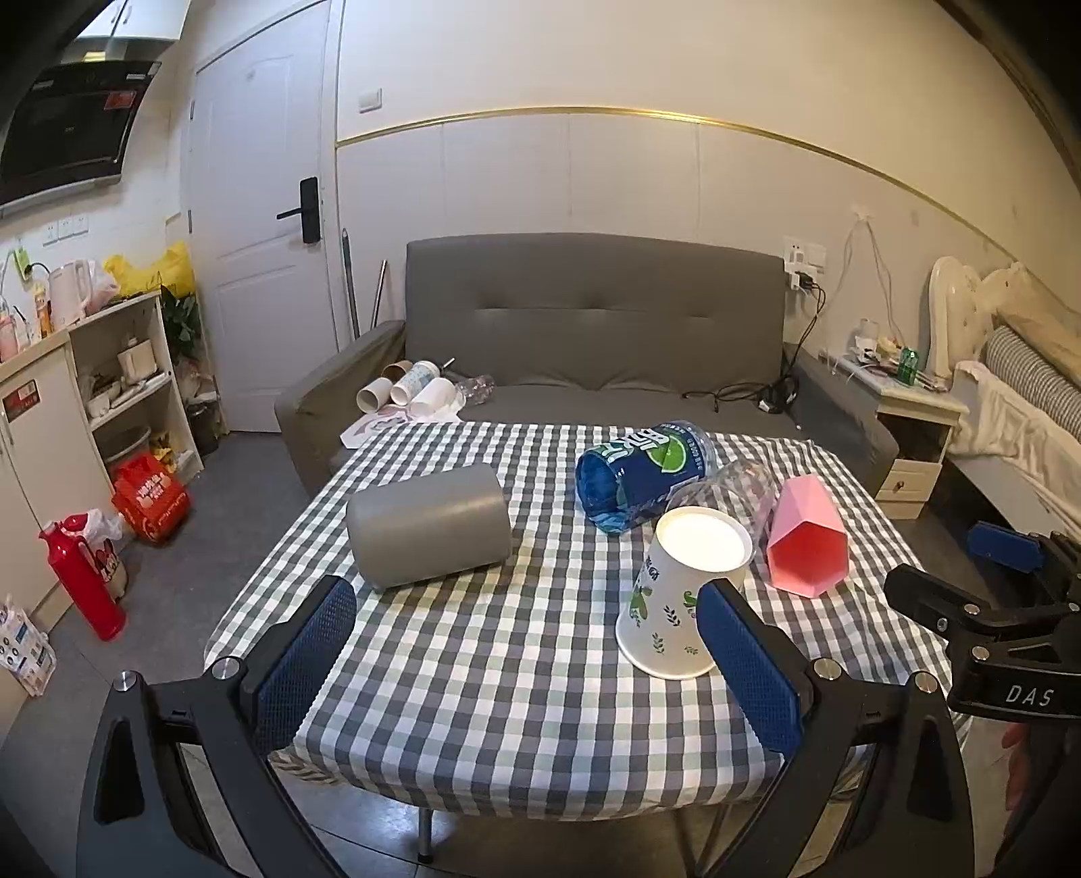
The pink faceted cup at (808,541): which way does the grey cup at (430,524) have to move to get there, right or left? right
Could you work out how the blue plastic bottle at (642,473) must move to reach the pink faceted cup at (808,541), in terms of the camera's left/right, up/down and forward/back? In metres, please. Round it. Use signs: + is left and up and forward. [-0.11, -0.05, -0.07]
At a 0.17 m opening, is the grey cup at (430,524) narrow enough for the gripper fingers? Yes
